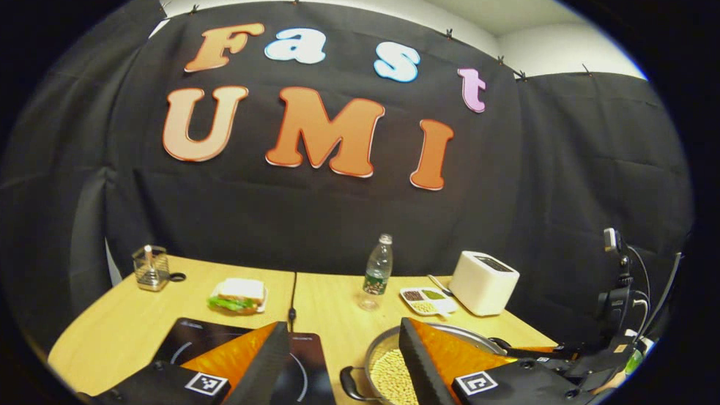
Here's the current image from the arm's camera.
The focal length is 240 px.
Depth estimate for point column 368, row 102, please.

approx. 0.764m

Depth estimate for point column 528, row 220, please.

approx. 0.913m

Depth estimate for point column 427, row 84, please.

approx. 0.828m

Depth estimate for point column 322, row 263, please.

approx. 0.812m

